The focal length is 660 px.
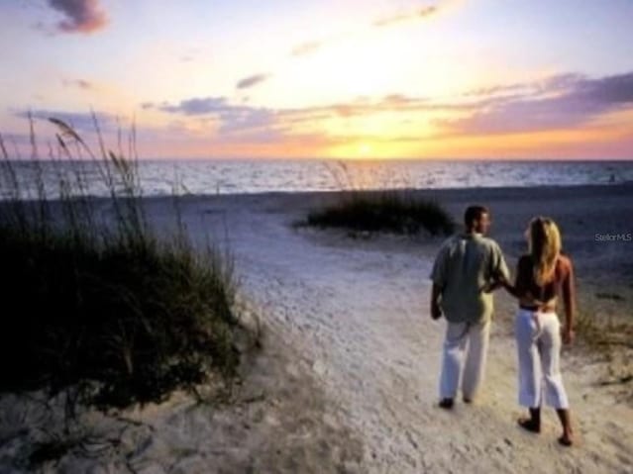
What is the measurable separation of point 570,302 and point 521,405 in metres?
0.88

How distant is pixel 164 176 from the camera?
5290 cm

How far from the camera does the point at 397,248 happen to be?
12040 millimetres

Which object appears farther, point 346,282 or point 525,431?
point 346,282

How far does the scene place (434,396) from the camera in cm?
560

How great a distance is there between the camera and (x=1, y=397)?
5.00 metres

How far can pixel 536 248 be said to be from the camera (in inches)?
189

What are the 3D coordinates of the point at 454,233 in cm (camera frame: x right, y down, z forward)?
(288, -8, 1386)

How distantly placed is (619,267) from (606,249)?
1904 millimetres

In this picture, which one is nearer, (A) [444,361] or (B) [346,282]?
(A) [444,361]

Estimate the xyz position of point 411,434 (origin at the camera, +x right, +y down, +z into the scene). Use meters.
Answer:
(0.71, 1.49, 4.97)

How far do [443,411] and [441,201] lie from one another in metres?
18.4

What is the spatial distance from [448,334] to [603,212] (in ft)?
54.3

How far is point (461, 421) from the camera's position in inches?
204

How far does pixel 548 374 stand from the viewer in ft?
16.4

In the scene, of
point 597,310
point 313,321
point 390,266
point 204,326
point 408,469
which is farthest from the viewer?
point 390,266

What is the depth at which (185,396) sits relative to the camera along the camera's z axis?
5152 millimetres

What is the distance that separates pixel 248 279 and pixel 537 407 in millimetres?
4370

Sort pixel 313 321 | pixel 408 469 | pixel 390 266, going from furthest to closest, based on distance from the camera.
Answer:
pixel 390 266
pixel 313 321
pixel 408 469

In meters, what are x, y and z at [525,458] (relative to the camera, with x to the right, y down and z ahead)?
(1.50, 1.59, 4.74)

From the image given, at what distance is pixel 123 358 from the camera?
518cm

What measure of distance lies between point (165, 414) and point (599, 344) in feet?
15.1

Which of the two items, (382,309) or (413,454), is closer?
(413,454)
